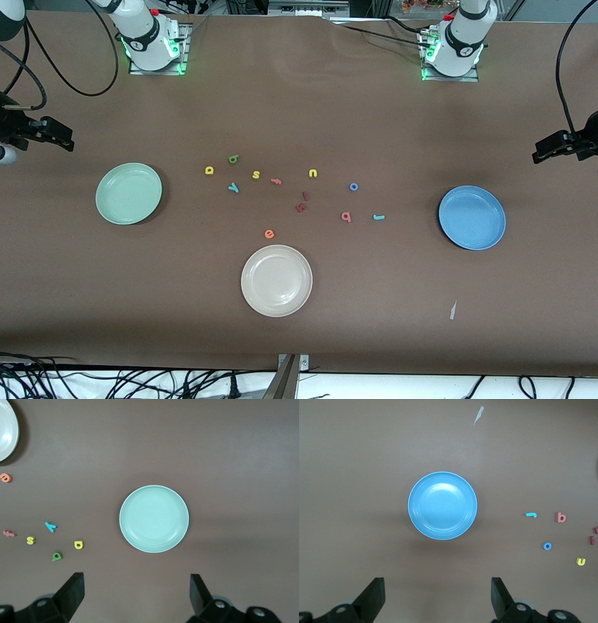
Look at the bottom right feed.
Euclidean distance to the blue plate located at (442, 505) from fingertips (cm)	38.1
